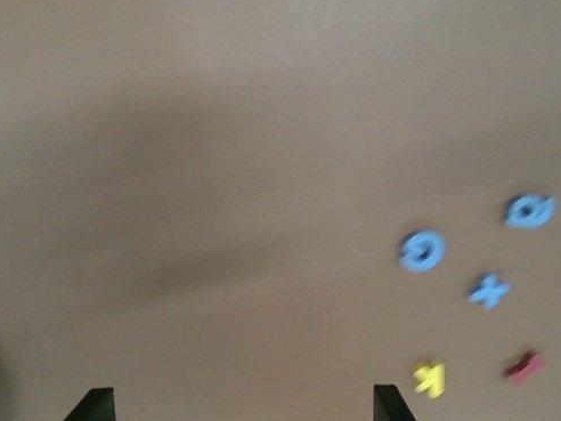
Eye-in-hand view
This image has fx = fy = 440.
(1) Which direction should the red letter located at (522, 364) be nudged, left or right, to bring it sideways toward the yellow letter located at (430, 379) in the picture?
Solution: Left.
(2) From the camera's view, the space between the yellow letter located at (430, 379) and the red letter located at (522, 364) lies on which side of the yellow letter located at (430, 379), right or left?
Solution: Right.
